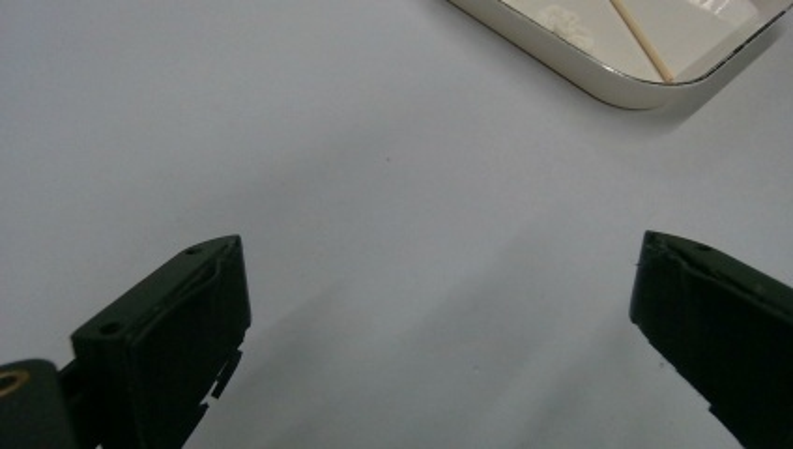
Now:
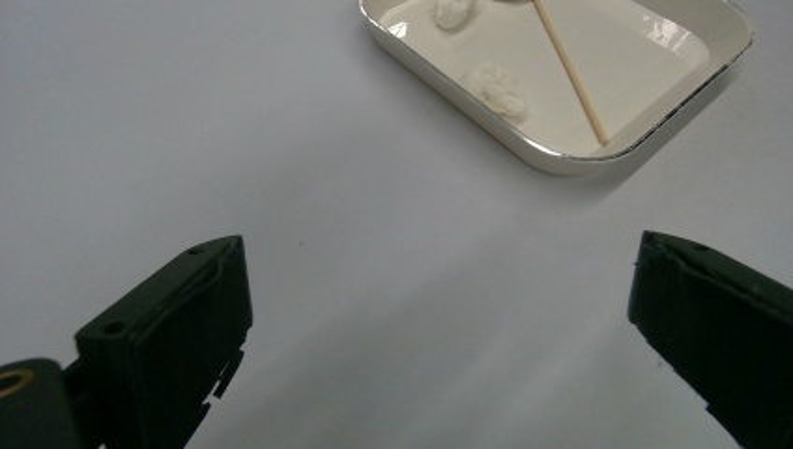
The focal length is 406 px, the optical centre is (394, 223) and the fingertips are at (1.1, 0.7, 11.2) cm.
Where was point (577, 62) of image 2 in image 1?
[633, 13]
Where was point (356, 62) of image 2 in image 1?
[420, 13]
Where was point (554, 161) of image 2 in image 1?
[629, 87]
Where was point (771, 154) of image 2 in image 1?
out of view
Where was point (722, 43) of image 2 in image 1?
[766, 1]
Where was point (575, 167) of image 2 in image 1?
[647, 93]
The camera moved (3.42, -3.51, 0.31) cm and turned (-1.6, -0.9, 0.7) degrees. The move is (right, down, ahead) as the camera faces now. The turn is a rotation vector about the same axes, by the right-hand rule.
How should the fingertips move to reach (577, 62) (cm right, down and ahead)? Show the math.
Match in image 1: (633, 13)
Lens distortion: small
With the camera's turn undone = (633, 13) rotated by (1.6, 0.9, -0.7) degrees = (643, -7)
Disparity in y = -7 - 62 = -69 px
Pixels from centre = -7 - 223 = -230 px
Depth = (focal length * move down - pixels from centre * move ahead) / disparity = (406 * (-3.51) - (-230) * 0.31) / (-69) = (-1425.06 - (-71.3)) / (-69) = -1353.76 / (-69) = 19.6 cm
Right of the camera = (x - centre x) * depth / focal length = (577 - 394) * 19.6 / 406 = 8.8 cm
Down from the camera = (y - centre y) * depth / focal length = (62 - 223) * 19.6 / 406 = -7.8 cm
Offset = (right, down, depth) - fingertips = (8.8, -7.8, 19.6) - (1.1, 0.7, 11.2) = (7.7, -8.5, 8.4) cm
Between the fingers? no
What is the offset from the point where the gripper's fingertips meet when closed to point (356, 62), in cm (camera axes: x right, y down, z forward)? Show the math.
Match in image 1: (420, 13)
Lens distortion: small
With the camera's turn undone = (420, 13) rotated by (1.6, 0.9, -0.7) degrees = (424, -2)
Disparity in x = 424 - 356 = 68 px
Pixels from centre = 424 - 394 = 30 px
Depth = (focal length * move right - pixels from centre * move ahead) / disparity = (406 * 3.42 - 30 * 0.31) / 68 = (1388.52 - 9.3) / 68 = 1379.22 / 68 = 20.3 cm
Right of the camera = (x - centre x) * depth / focal length = (356 - 394) * 20.3 / 406 = -1.9 cm
Down from the camera = (y - centre y) * depth / focal length = (62 - 223) * 20.3 / 406 = -8.1 cm
Offset = (right, down, depth) - fingertips = (-1.9, -8.1, 20.3) - (1.1, 0.7, 11.2) = (-3.0, -8.8, 9.1) cm
Between the fingers? no
